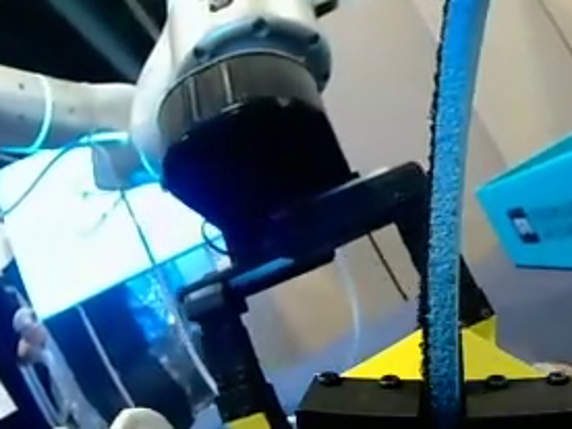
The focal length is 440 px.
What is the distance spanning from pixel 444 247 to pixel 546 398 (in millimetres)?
37

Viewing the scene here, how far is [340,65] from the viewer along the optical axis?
188.1 centimetres

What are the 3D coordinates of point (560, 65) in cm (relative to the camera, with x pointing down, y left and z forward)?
(-76.3, -134.8, 178.6)

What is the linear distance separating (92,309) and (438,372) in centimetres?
195.0

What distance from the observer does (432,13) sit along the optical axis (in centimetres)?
172.7

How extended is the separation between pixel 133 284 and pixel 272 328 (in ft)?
2.269

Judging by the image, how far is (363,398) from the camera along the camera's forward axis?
0.265ft

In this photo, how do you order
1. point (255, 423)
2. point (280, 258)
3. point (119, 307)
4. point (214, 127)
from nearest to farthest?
point (214, 127)
point (255, 423)
point (280, 258)
point (119, 307)

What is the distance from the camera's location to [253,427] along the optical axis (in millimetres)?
174

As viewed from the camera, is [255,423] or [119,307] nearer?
[255,423]

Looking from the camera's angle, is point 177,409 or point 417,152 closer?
point 417,152

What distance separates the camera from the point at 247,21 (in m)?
0.207

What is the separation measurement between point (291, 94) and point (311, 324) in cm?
186.9

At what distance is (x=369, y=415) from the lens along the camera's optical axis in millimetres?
75

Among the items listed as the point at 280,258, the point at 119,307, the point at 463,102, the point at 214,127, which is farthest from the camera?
the point at 119,307

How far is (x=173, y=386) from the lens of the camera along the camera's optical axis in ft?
6.617

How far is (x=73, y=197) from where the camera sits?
5.685 ft

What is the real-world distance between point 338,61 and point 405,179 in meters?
1.838

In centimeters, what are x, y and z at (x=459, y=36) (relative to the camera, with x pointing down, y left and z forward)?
(-3.2, -3.0, 6.9)

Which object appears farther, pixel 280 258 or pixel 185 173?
pixel 280 258

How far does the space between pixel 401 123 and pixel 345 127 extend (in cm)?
24.8

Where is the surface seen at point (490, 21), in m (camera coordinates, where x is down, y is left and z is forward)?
(-0.925, -0.922, 1.758)

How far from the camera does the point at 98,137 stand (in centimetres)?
62.0
